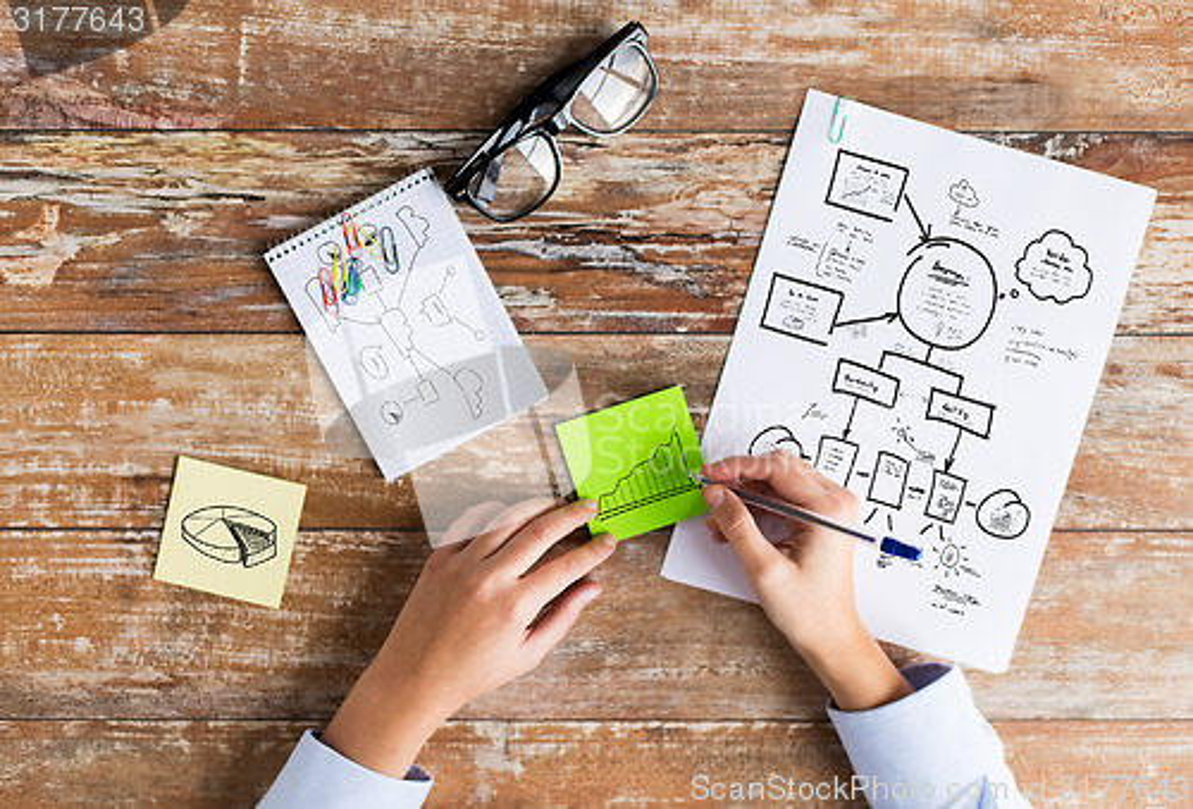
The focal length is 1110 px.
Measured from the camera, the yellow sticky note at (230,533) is 0.652 metres away.
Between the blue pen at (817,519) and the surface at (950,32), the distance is 0.294 metres.
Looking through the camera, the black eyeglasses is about 0.625 metres away.
